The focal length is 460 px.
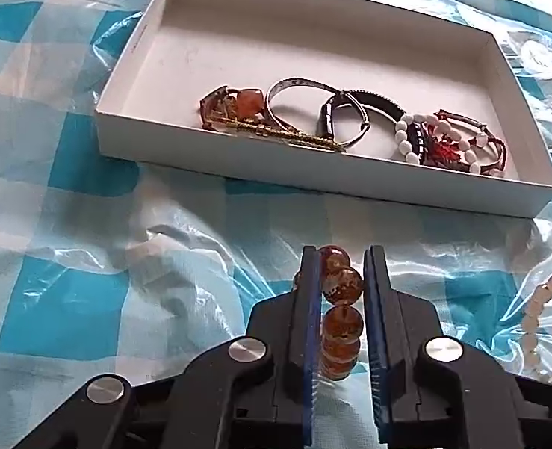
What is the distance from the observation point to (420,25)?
0.35 m

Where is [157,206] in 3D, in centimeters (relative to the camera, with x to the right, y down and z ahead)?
(-6.1, -0.8, 23.1)

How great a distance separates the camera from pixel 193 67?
0.31 m

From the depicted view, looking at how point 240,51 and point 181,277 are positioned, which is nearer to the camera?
point 181,277

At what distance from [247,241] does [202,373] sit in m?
0.16

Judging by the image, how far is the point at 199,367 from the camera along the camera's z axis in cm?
8.0

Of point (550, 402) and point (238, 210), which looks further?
point (238, 210)

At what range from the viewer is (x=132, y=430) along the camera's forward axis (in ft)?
0.24

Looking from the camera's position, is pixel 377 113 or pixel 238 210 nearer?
pixel 238 210

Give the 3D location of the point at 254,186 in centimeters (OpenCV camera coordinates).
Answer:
(-1.2, -2.1, 25.8)

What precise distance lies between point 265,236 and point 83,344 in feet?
0.35

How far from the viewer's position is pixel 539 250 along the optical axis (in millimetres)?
261

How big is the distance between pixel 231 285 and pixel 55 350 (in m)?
0.08

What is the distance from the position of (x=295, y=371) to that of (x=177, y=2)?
1.117ft

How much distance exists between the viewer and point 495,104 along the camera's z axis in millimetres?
338

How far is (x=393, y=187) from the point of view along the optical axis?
258mm

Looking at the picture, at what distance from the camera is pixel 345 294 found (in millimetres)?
123
